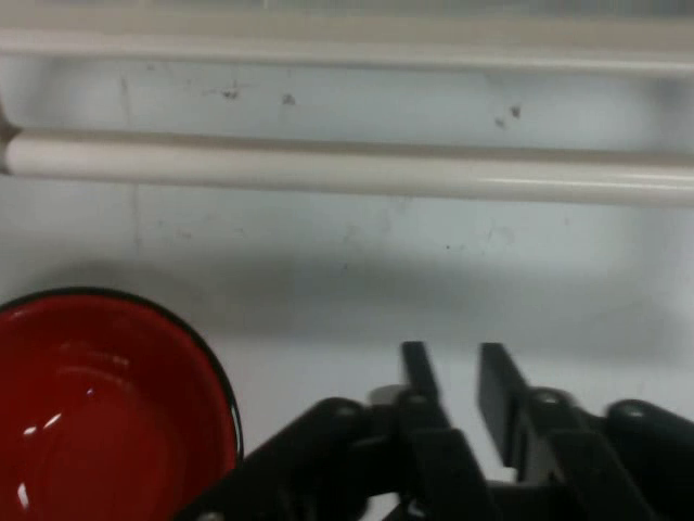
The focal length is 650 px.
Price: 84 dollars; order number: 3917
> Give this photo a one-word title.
Gripper
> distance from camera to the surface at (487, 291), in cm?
30.3cm
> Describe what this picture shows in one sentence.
A black robotic gripper reaches over a scuffed white surface with a dark-rimmed red bowl at the left and pale horizontal bars across the top.
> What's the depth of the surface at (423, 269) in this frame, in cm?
30.5cm
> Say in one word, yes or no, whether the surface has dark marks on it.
Yes
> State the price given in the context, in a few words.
84 dollars
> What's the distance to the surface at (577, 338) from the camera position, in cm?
30.0cm
